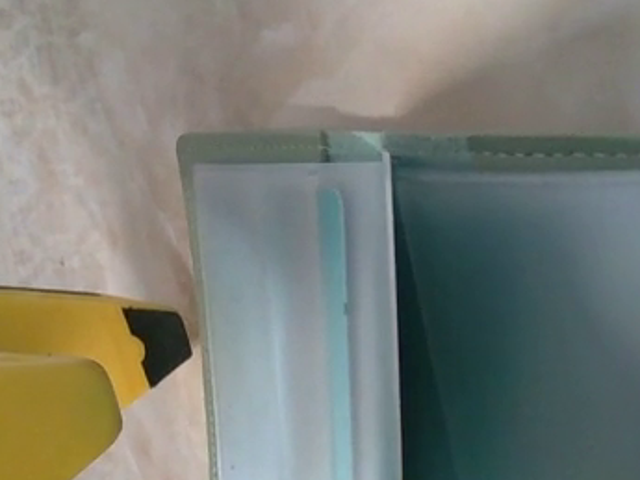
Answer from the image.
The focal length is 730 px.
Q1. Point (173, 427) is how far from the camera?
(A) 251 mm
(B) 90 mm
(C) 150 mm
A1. (A) 251 mm

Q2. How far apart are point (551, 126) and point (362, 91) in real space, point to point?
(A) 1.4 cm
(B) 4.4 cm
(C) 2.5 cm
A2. (B) 4.4 cm

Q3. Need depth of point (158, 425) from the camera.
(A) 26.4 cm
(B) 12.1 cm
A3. (A) 26.4 cm

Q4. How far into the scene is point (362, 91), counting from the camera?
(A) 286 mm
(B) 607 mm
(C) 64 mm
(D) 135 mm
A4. (D) 135 mm

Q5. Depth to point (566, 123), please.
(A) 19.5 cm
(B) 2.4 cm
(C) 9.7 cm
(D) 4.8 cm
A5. (C) 9.7 cm

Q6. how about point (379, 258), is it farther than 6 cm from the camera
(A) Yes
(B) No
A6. (A) Yes

